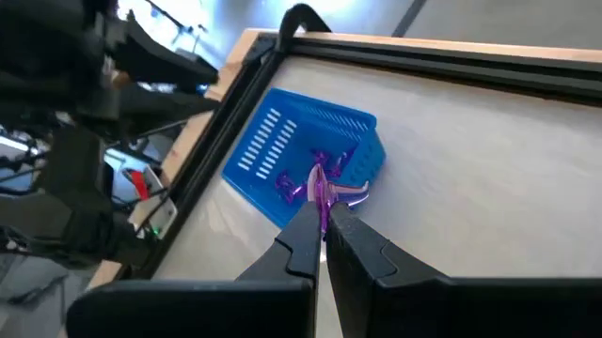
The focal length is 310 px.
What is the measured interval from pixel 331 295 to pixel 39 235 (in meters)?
0.330

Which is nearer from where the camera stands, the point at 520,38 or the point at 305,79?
the point at 305,79

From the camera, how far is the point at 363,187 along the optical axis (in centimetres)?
26.2

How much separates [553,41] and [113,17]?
1.302m

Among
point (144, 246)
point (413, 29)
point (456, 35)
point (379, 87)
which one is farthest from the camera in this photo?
point (413, 29)

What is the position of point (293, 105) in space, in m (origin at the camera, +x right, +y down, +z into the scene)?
(-0.006, -0.068, 0.334)

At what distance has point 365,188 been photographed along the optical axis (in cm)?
26.4

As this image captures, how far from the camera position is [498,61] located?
237 mm

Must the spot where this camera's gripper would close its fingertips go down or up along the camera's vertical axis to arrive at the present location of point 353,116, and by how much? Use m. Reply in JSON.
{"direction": "up", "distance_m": 0.061}

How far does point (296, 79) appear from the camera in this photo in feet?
1.364

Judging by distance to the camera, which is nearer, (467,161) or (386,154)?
(467,161)

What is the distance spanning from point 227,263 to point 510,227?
285mm

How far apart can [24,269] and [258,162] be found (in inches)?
124.48

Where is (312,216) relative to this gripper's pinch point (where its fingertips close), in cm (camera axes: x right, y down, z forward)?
(-0.6, -0.4, -1.7)

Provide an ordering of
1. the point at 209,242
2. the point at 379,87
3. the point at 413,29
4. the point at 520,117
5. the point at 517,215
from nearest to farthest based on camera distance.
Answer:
the point at 517,215, the point at 520,117, the point at 379,87, the point at 209,242, the point at 413,29

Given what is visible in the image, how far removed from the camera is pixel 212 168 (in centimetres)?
45.0

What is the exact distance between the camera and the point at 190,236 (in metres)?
0.433

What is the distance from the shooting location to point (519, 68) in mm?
228

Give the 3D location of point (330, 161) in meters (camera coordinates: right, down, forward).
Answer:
(0.032, -0.007, 0.313)

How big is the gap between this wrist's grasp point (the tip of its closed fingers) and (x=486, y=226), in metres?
0.154

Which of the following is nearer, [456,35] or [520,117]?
[520,117]

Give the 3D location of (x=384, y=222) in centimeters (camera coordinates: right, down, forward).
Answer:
(7.1, 4.5, 25.6)

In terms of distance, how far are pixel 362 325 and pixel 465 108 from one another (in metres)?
0.234

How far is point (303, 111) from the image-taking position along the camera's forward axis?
325mm

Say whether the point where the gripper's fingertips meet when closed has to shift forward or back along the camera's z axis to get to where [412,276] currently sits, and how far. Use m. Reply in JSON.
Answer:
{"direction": "back", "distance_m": 0.050}

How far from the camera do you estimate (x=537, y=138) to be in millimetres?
208

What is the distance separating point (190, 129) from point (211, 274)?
0.974 feet
